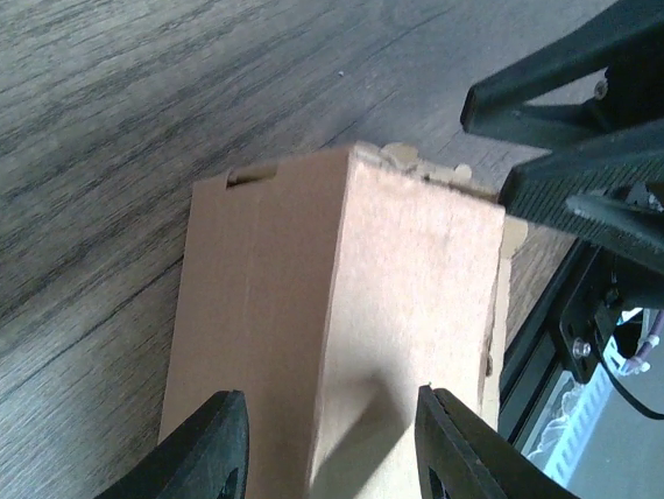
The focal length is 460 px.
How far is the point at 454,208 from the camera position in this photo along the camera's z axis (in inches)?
3.89

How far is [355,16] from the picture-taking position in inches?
8.39

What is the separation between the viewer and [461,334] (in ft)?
0.334

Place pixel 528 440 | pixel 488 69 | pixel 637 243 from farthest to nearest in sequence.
pixel 528 440
pixel 488 69
pixel 637 243

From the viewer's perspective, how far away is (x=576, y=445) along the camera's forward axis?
0.344 metres

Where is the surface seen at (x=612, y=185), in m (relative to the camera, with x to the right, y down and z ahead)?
(0.068, -0.015, 0.109)

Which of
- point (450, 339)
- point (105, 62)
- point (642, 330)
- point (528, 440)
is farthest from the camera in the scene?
point (642, 330)

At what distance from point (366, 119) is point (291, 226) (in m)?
0.137

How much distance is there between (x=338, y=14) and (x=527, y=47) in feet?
0.536

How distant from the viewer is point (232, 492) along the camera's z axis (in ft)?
0.272

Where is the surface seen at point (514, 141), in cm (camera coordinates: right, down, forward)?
(6.1, -3.6, 15.2)

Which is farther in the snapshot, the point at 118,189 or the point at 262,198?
the point at 118,189

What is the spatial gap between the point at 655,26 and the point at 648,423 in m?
0.447

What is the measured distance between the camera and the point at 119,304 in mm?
151

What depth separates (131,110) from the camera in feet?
0.503

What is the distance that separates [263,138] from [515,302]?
0.665 feet

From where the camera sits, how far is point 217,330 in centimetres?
12.3

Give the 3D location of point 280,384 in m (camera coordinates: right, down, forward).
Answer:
(-0.010, 0.027, 0.092)

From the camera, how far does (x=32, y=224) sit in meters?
0.136

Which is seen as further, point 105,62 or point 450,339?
point 105,62

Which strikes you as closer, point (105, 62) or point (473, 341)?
point (473, 341)

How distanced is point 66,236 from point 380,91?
15.3 centimetres

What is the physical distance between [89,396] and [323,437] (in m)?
0.101
